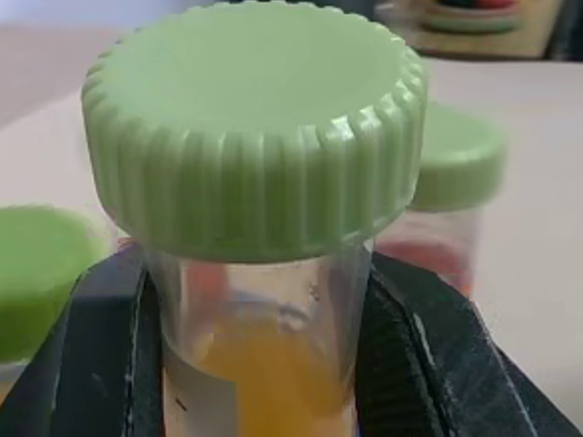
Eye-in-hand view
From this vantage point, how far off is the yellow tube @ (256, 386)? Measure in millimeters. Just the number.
84
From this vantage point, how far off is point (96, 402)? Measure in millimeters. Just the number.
64
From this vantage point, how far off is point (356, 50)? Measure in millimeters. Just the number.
80
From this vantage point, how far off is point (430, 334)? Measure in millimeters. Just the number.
76
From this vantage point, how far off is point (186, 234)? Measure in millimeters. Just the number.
70
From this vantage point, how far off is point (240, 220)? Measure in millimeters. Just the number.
68
